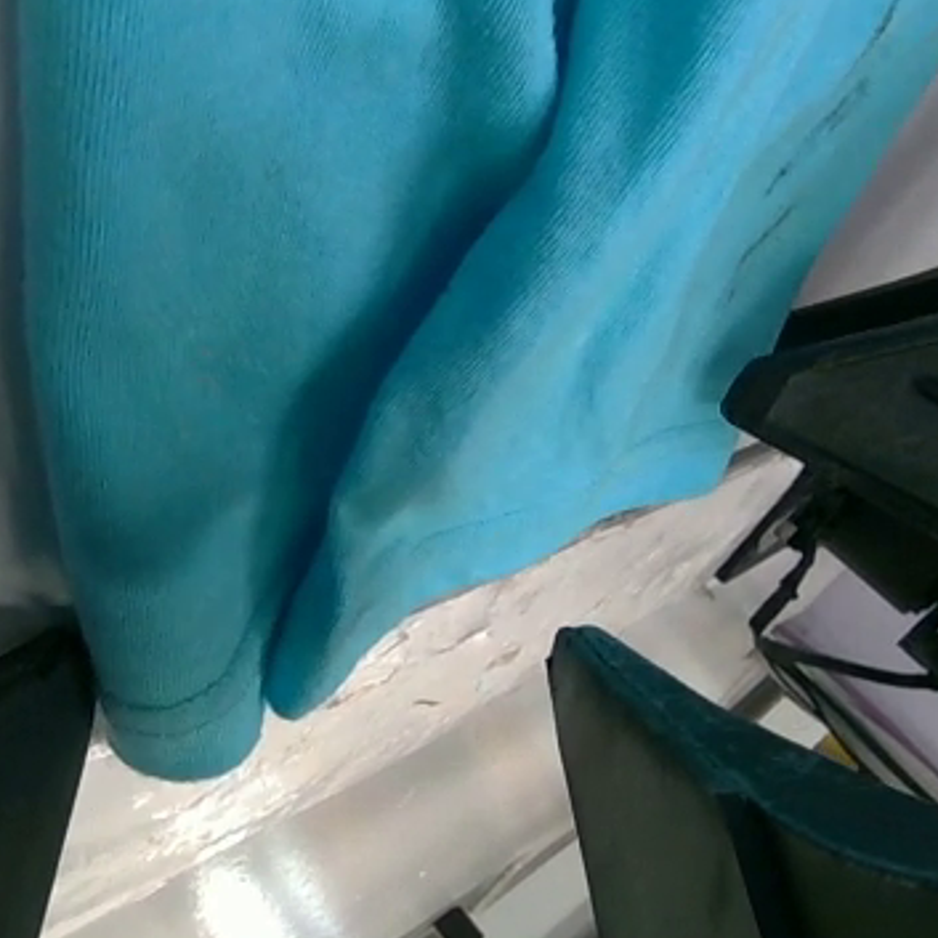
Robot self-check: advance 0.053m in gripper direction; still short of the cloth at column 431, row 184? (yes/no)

no

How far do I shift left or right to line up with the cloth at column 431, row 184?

right: 0.015m

